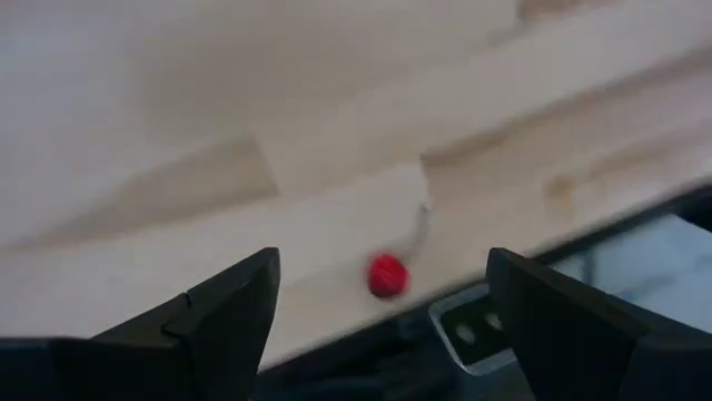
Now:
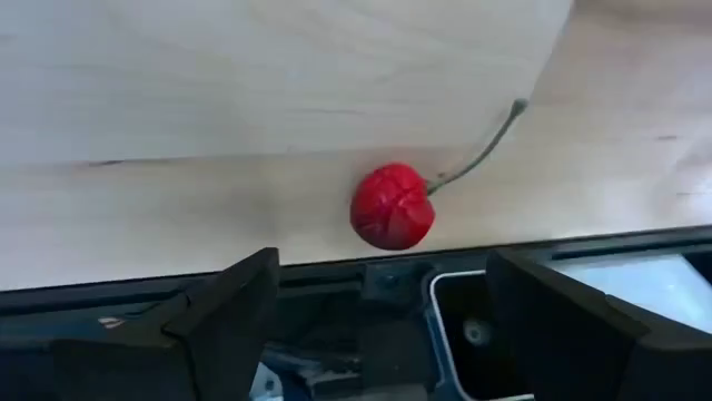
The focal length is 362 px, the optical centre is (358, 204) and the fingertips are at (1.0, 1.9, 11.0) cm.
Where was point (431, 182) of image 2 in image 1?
[404, 255]
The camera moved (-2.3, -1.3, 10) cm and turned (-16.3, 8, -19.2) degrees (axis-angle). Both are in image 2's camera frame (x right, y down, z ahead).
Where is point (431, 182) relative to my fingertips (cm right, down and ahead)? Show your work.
Same point in image 1: (404, 255)
Lens distortion: small
Corrected for the turn = (404, 255) rotated by (16.3, -8, 19.2) degrees = (352, 157)
Parallax in x = 352 - 431 = -79 px
Pixels from centre = 352 - 358 = -6 px
Depth = (focal length * move right - pixels from centre * move ahead) / parallax = (362 * (-2.3) - (-6) * 10) / (-79) = (-832.6 - (-60)) / (-79) = -772.6 / (-79) = 9.8 cm
Right of the camera = (x - centre x) * depth / focal length = (431 - 358) * 9.8 / 362 = 2.0 cm
Down from the camera = (y - centre y) * depth / focal length = (182 - 204) * 9.8 / 362 = -0.6 cm
From the fingertips = (right, down, depth) - fingertips = (2.0, -0.6, 9.8) - (1.0, 1.9, 11.0) = (1.0, -2.5, -1.2) cm
Is that point where the fingertips would close? no
